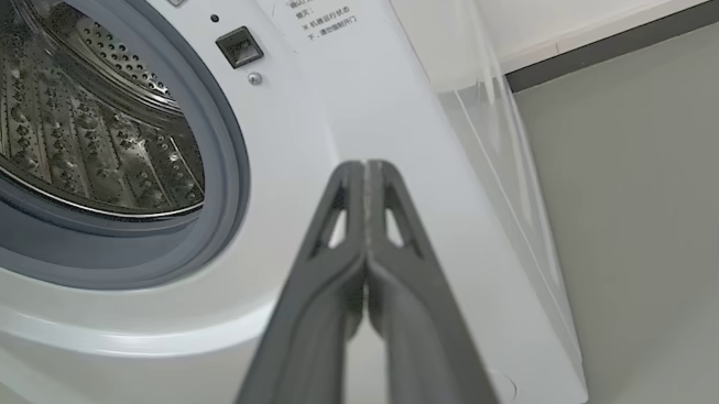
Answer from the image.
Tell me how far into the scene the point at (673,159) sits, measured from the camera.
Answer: The point at (673,159) lies at roughly 721 millimeters from the camera.
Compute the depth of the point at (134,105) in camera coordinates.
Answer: In this image, the depth of the point at (134,105) is roughly 853 millimeters.
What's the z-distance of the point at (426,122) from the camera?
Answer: In this image, the depth of the point at (426,122) is roughly 328 millimeters.
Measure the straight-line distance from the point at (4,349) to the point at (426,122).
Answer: The distance of the point at (4,349) from the point at (426,122) is about 532 millimeters.
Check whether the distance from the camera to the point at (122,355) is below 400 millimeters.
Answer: No.
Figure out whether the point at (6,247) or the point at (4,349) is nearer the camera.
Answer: In the depth comparison of the point at (4,349) and the point at (6,247), the closer one is the point at (6,247).
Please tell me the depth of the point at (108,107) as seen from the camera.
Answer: The range from the camera to the point at (108,107) is 811 millimeters.
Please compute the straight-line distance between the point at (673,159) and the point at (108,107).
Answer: The vector from the point at (673,159) to the point at (108,107) has a length of 814 millimeters.
